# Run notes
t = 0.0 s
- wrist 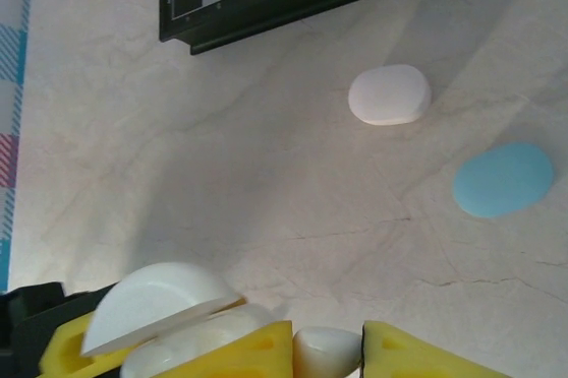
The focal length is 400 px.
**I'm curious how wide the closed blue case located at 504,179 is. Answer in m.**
0.040

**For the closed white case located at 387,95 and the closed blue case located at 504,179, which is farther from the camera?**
closed white case

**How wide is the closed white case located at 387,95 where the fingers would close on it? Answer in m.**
0.042

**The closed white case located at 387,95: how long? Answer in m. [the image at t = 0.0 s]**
0.061

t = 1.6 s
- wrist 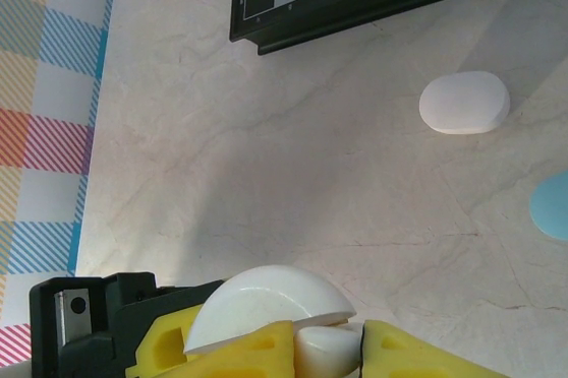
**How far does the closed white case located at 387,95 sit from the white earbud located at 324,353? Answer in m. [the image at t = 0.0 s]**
0.232

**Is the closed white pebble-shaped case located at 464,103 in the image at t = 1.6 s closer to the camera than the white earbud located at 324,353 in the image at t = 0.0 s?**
No.

